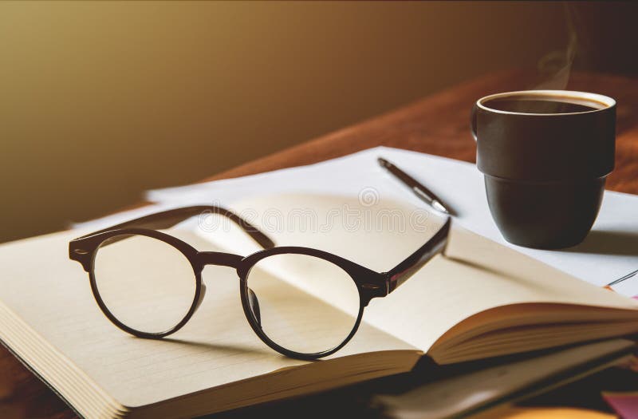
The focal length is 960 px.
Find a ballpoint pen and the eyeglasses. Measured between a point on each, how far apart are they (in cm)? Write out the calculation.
Ballpoint pen: pixel (415, 187), depth ≈ 55.3 cm
Eyeglasses: pixel (266, 282), depth ≈ 45.0 cm
Difference in the image plane ≈ 9.3 cm
Depth difference = 55.3 − 45.0 = 10.3 cm
Straight-line distance = √(difference in the image plane² + depth difference²) = √(9.3² + 10.3²) = 13.9 cm
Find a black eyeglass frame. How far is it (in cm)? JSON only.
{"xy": [244, 266], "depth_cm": 41.0}
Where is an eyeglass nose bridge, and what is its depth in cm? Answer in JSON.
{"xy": [218, 258], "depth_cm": 42.1}
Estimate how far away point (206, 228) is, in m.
0.530
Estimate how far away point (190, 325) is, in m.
0.415
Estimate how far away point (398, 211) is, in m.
0.510
